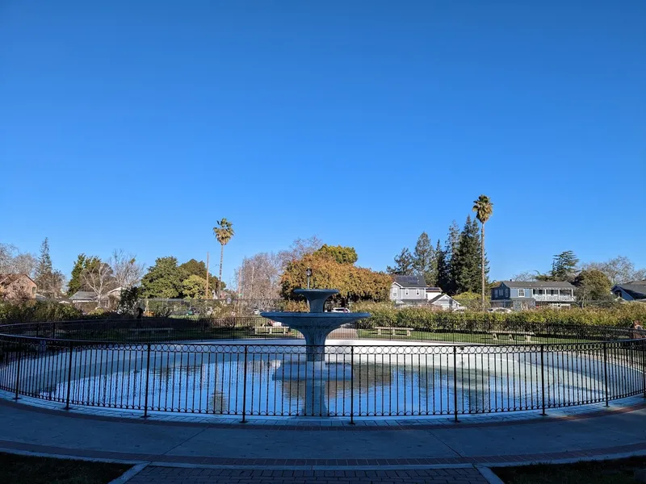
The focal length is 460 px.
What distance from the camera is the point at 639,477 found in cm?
509

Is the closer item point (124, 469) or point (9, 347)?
point (124, 469)

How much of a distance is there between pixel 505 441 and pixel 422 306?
108 feet

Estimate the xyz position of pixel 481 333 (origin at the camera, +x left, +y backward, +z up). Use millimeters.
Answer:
(-9820, -28359, -5672)

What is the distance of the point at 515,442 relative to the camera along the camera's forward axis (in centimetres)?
673

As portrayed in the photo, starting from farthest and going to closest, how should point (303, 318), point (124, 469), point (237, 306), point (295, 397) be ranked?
1. point (237, 306)
2. point (303, 318)
3. point (295, 397)
4. point (124, 469)

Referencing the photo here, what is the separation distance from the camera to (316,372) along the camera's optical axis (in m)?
13.8

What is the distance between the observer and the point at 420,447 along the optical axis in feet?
21.3

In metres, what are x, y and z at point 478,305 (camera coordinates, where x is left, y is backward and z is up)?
(-13.76, -40.56, -5.61)

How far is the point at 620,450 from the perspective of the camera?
6.32 meters

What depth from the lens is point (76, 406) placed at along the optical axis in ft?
29.0

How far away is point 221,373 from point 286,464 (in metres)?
8.58

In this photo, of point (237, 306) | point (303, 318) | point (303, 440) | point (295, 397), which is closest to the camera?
point (303, 440)

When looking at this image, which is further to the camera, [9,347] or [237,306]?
[237,306]

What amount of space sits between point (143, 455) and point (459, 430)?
479 centimetres

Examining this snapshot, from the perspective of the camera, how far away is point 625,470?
18.1ft

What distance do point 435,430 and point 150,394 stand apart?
255 inches

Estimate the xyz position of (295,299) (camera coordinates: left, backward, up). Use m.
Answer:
(2.75, -46.50, -5.86)

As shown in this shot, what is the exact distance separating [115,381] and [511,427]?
9.92m

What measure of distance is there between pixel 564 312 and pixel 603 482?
24.8 meters

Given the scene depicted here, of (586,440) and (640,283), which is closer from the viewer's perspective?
(586,440)

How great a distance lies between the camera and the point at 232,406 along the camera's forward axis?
9391mm

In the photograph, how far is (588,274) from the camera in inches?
3125
